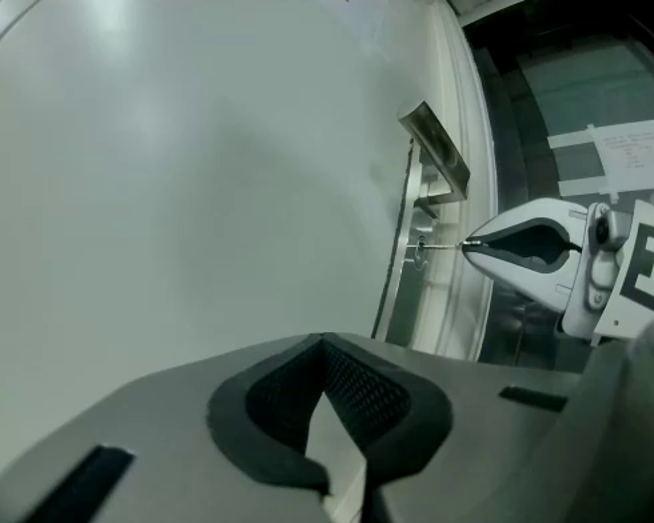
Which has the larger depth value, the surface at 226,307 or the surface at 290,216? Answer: the surface at 290,216
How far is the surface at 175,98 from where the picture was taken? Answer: 8.4 centimetres
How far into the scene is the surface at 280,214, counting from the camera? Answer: 13.6 centimetres
